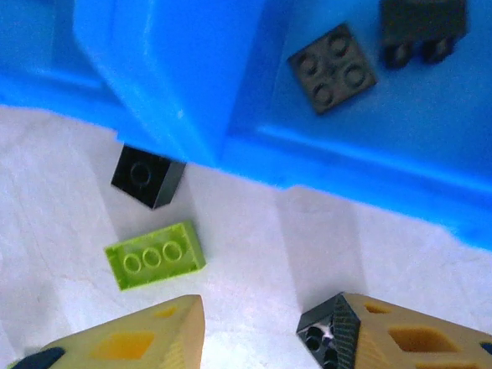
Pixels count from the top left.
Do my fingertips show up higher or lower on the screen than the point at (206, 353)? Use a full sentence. In the picture, the fingertips appear higher than the point at (206, 353).
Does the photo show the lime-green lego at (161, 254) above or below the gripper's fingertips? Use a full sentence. The lime-green lego at (161, 254) appears above the gripper's fingertips in the photo.
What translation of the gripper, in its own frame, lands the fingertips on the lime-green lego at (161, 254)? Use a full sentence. In the gripper's own frame, the offset from the fingertips to the lime-green lego at (161, 254) is 0.068 metres left, 0.058 metres down and 0.101 metres forward.
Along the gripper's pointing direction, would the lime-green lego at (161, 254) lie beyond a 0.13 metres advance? No.
